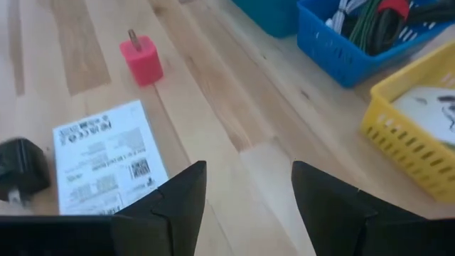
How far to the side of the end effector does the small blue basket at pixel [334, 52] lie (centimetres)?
10.2 centimetres right or so.
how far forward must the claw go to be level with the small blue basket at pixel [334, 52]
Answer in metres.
Roughly 0.163 metres ahead of the tips.
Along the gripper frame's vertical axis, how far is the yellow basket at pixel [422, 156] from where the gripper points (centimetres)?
Shift 2.8 centimetres down.
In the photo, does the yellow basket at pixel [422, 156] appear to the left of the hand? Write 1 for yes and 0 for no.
0
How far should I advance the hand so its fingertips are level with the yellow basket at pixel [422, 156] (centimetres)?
Still 6.9 centimetres.
